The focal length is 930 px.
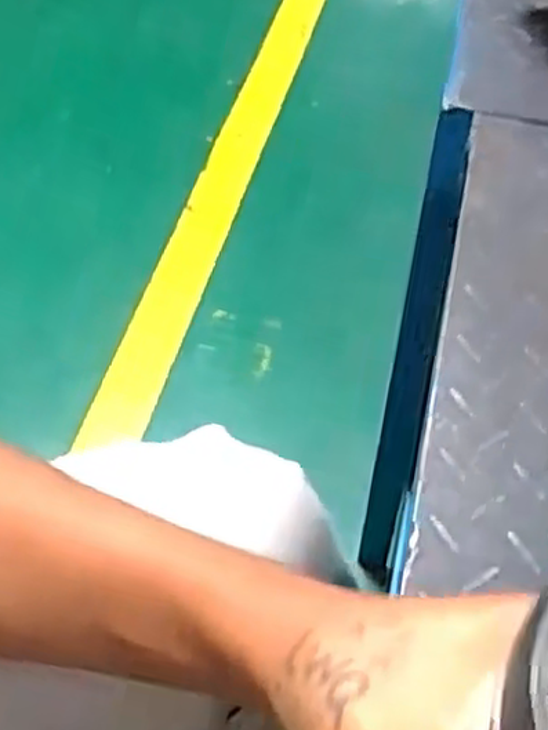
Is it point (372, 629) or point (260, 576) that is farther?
point (260, 576)

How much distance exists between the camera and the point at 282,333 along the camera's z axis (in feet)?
5.001

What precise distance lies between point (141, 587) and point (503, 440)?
0.814 feet

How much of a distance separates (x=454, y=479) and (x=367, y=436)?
1.014 m

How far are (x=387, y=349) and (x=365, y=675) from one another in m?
1.206

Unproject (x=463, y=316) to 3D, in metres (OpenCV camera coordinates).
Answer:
(0.112, -0.029, 0.538)

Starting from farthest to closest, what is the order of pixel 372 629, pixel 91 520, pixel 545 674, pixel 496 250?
1. pixel 496 250
2. pixel 91 520
3. pixel 372 629
4. pixel 545 674

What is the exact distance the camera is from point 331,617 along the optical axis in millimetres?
262

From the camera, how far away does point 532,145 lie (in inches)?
25.97

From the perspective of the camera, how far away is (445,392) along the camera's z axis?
0.501 m

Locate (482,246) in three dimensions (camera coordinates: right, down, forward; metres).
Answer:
(0.134, -0.076, 0.582)

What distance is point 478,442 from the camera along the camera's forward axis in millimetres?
483

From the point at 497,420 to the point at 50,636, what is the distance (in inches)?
10.45

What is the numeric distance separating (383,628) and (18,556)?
0.141 metres

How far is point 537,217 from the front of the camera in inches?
23.94

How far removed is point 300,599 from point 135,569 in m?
0.058

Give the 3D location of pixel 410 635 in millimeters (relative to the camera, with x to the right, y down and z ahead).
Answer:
(36, 71, 247)

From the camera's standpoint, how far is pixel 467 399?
19.65 inches

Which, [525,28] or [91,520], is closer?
[91,520]

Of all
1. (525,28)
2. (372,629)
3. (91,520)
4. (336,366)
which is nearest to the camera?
(372,629)

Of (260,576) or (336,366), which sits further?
(336,366)

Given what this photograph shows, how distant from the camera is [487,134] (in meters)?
0.672

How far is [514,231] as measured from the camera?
604 mm
